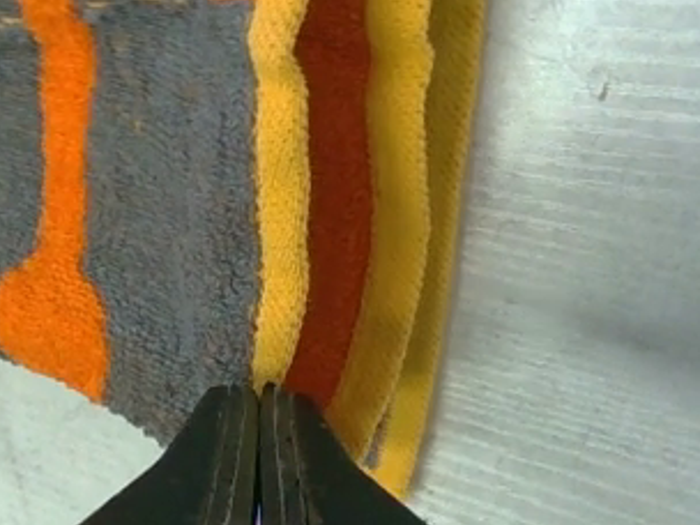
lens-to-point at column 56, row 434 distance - 10.1 inches
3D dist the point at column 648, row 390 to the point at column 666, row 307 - 0.7 inches
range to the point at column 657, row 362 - 6.6 inches
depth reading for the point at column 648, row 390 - 6.7 inches
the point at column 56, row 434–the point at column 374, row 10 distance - 6.6 inches
